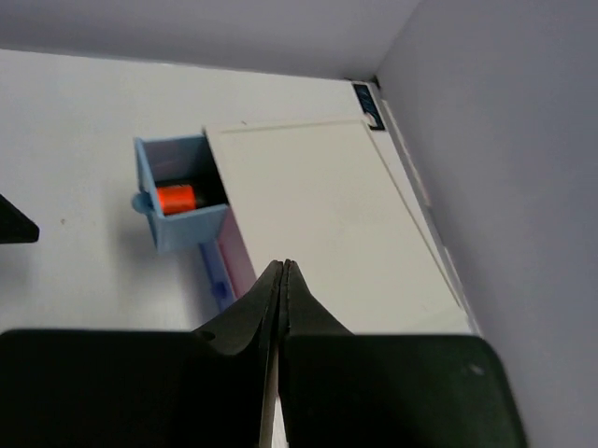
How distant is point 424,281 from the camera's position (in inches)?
12.57

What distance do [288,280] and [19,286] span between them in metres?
0.360

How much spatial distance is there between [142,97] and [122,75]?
4.5 cm

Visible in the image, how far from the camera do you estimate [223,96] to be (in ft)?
1.818

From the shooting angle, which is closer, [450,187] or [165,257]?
[165,257]

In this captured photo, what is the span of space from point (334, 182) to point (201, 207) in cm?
12.4

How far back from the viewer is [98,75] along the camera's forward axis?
495mm

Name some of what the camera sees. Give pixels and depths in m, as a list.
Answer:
- orange-red marker (174, 196): 0.323 m

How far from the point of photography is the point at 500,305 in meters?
0.510

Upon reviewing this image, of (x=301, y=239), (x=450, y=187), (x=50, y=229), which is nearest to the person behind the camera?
(x=301, y=239)

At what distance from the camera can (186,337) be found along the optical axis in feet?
0.114

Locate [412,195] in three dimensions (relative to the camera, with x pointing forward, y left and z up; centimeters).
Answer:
(61.2, -18.9, 5.7)

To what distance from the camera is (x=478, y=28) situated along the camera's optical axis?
512 millimetres

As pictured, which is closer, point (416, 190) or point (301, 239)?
point (301, 239)

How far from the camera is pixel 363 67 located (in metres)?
0.715

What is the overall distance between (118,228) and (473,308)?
0.503 meters

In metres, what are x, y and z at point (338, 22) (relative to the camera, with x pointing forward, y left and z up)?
(0.607, -0.066, 0.346)

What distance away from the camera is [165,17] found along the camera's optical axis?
529 millimetres
